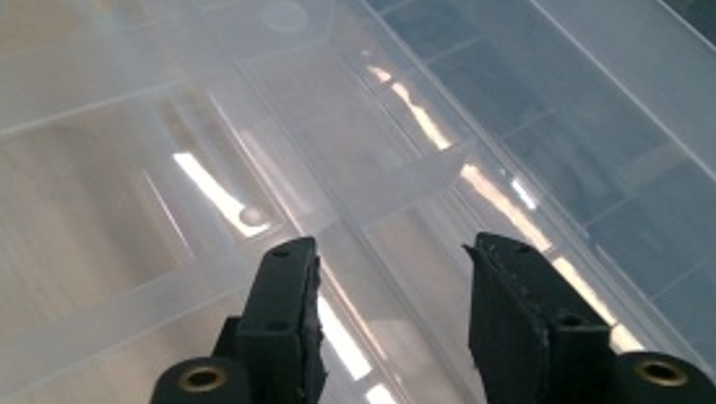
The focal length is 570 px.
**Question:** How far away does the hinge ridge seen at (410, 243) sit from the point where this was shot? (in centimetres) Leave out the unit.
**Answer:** 32.3

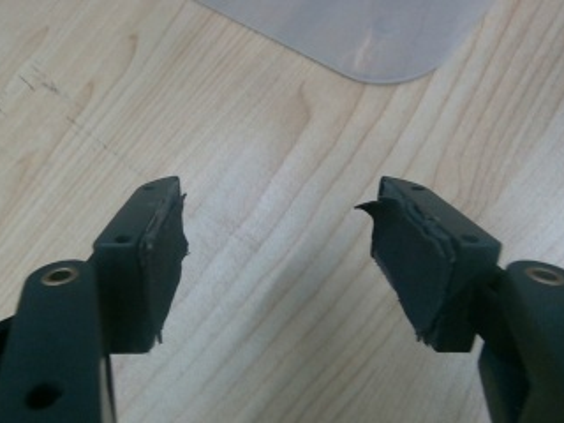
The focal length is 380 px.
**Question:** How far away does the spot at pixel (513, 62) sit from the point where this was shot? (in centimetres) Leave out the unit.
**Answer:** 15.0

